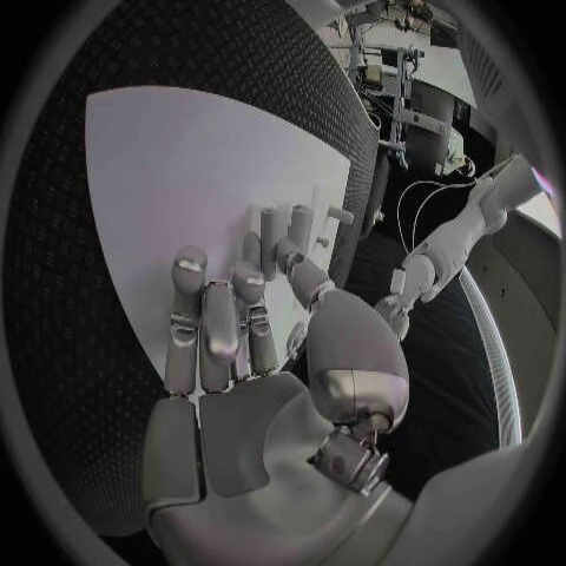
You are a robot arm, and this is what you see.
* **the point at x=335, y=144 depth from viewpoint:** 218 millimeters
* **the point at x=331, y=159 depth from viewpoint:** 218 millimeters
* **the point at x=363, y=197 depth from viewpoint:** 505 millimeters
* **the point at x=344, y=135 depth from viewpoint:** 232 millimeters
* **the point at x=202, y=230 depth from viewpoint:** 103 millimeters
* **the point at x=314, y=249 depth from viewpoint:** 268 millimeters
